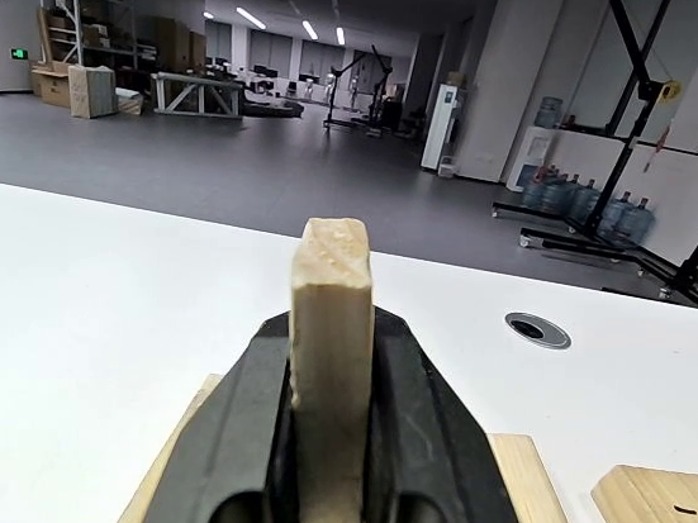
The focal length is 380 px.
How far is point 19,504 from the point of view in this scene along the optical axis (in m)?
0.149

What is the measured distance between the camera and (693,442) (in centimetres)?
26.0

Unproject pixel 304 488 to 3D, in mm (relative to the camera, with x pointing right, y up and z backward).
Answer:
(-8, -40, -65)

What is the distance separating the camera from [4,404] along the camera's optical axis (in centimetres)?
19.2

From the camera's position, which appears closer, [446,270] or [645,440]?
[645,440]

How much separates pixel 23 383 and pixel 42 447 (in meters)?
0.052

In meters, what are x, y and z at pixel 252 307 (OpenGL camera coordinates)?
(-0.081, -0.039, -0.317)

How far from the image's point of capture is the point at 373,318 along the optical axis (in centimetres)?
6.1

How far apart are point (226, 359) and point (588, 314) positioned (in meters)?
0.382

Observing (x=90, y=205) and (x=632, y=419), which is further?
(x=90, y=205)

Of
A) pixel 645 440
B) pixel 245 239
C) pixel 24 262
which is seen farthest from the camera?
pixel 245 239

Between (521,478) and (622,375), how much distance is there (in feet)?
0.670

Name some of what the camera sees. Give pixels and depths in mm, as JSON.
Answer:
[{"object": "thin crossbar", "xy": [331, 258], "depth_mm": 66}]

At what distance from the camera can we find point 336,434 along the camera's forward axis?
0.063 m

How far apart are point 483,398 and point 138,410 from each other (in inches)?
8.52

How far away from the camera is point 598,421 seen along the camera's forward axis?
0.862 ft

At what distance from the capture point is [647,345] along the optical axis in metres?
0.379

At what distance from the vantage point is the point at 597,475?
217mm
